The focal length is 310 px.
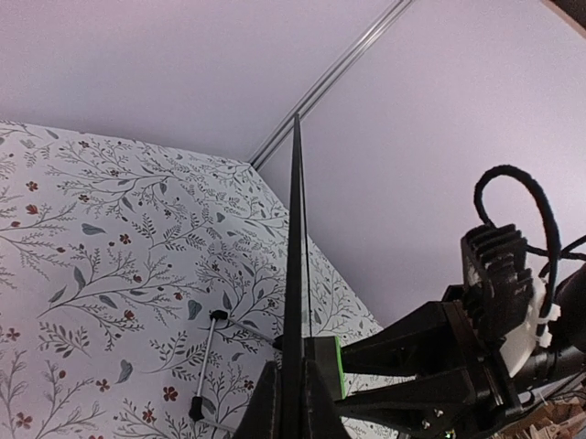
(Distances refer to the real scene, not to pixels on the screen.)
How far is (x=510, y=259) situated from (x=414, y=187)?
643 mm

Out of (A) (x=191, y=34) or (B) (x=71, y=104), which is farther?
(A) (x=191, y=34)

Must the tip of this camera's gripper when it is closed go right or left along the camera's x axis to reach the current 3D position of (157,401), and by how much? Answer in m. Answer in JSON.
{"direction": "left", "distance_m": 0.126}

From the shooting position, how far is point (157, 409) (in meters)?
0.234

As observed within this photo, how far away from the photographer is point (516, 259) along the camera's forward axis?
0.345 feet

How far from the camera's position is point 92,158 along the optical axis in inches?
16.21

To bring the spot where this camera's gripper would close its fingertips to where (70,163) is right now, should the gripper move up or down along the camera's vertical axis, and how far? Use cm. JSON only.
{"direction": "up", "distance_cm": 12.7}

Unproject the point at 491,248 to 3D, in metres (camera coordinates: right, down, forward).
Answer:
(0.085, 0.014, 0.113)

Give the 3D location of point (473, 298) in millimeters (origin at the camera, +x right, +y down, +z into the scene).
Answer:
(90, 41, 131)

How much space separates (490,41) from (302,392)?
2.850 ft

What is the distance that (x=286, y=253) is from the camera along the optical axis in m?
0.630

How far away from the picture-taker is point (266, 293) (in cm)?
49.4

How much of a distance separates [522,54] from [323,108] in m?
0.561

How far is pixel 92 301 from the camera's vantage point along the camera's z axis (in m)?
0.267

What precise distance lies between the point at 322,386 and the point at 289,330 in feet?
0.077

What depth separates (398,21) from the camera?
0.710 m

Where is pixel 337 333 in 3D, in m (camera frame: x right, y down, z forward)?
(0.087, 0.217, 0.541)

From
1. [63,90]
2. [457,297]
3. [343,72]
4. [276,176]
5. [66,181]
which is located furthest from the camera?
[276,176]

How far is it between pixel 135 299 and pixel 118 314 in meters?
0.031

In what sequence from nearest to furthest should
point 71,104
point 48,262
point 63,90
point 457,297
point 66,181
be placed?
point 457,297 < point 48,262 < point 66,181 < point 63,90 < point 71,104

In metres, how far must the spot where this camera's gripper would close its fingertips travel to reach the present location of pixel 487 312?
0.088

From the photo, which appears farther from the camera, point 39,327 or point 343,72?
point 343,72

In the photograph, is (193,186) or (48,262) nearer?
(48,262)

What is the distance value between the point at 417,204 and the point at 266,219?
0.355 meters

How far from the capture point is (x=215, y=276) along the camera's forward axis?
43.7cm

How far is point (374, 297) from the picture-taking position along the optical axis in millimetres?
749

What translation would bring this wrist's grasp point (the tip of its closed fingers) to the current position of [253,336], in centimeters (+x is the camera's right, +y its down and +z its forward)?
(-5.0, 11.1, 30.5)
